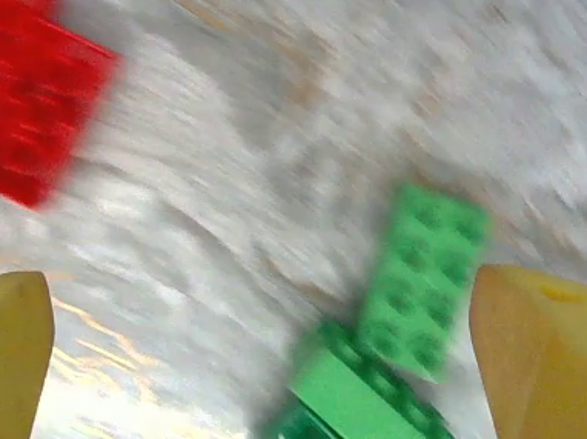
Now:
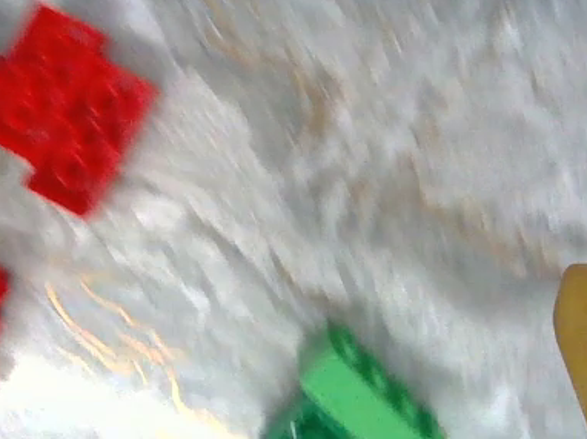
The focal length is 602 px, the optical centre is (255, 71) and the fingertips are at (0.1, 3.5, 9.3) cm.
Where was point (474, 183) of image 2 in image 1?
[479, 155]
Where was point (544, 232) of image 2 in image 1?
[555, 208]
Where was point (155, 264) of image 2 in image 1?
[121, 259]
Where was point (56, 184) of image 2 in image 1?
[0, 171]
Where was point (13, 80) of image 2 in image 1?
out of view
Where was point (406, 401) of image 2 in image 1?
[410, 402]
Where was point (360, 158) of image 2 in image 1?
[353, 132]
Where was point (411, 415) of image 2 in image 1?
[415, 418]
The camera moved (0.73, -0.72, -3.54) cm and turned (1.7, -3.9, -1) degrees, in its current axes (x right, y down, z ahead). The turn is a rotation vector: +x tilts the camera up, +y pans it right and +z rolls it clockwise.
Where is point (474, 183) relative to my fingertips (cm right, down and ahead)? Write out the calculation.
Match in image 1: (479, 155)
Lens distortion: small
With the camera's turn undone = (479, 155) rotated by (-1.7, 3.9, 1) degrees = (526, 180)
Parallax in x = 526 - 474 = 52 px
Pixels from centre = 526 - 255 = 271 px
Depth = (focal length · move right - pixels from centre · move ahead) / parallax = (602 · 0.73 - 271 · (-3.54)) / 52 = (439.46 - (-959.34)) / 52 = 1398.8 / 52 = 26.9 cm
Right of the camera = (x - centre x) · depth / focal length = (474 - 255) · 26.9 / 602 = 9.8 cm
Down from the camera = (y - centre y) · depth / focal length = (183 - 71) · 26.9 / 602 = 5.0 cm
Offset = (right, down, depth) - fingertips = (9.8, 5.0, 26.9) - (0.1, 3.5, 9.3) = (9.7, 1.5, 17.6) cm
Would closing now pinch that exact spot? no
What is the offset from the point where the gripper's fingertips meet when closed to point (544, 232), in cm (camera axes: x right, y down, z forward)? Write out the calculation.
Match in image 1: (555, 208)
Lens distortion: small
With the camera's turn undone = (555, 208) rotated by (-1.7, 3.9, 1) degrees = (608, 238)
Parallax in x = 608 - 544 = 64 px
Pixels from centre = 608 - 255 = 353 px
Depth = (focal length · move right - pixels from centre · move ahead) / parallax = (602 · 0.73 - 353 · (-3.54)) / 64 = (439.46 - (-1249.62)) / 64 = 1689.08 / 64 = 26.4 cm
Right of the camera = (x - centre x) · depth / focal length = (544 - 255) · 26.4 / 602 = 12.7 cm
Down from the camera = (y - centre y) · depth / focal length = (232 - 71) · 26.4 / 602 = 7.1 cm
Offset = (right, down, depth) - fingertips = (12.7, 7.1, 26.4) - (0.1, 3.5, 9.3) = (12.6, 3.6, 17.1) cm
Would closing now pinch that exact spot? no
